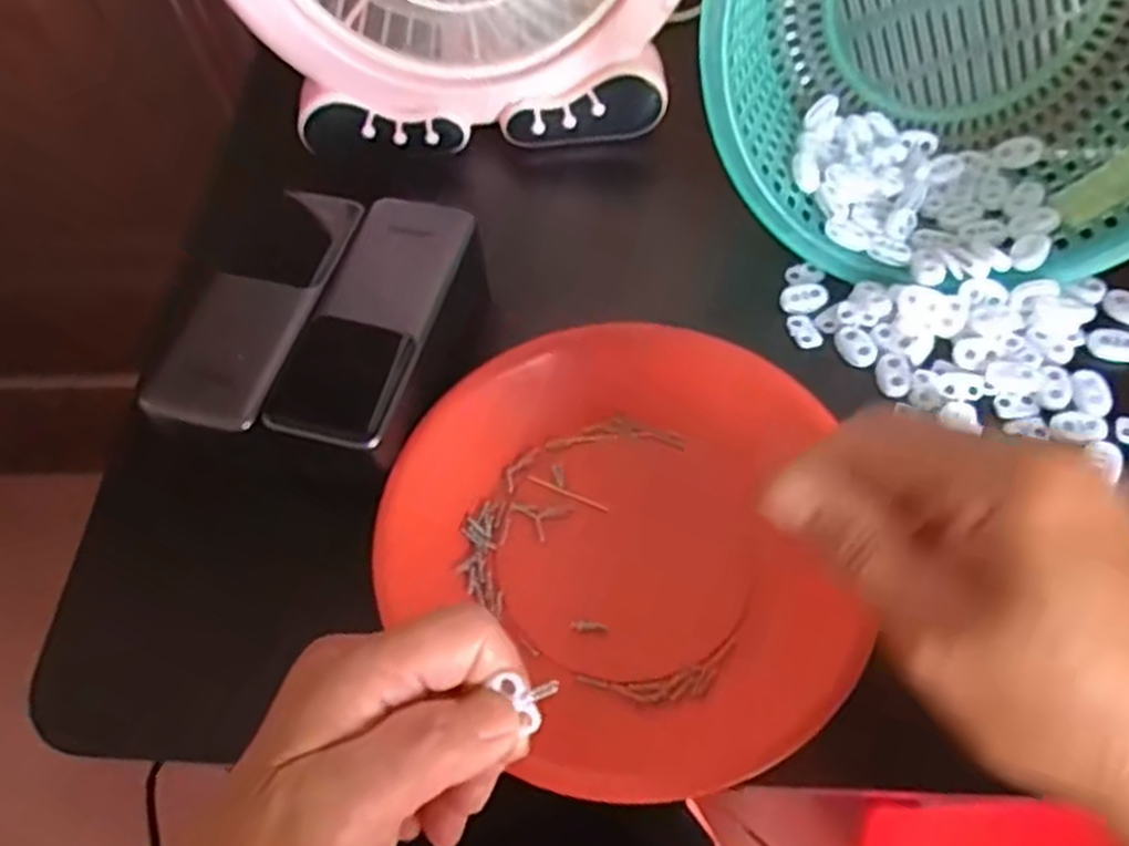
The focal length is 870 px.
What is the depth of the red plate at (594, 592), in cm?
35.9
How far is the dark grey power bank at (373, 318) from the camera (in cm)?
39.7
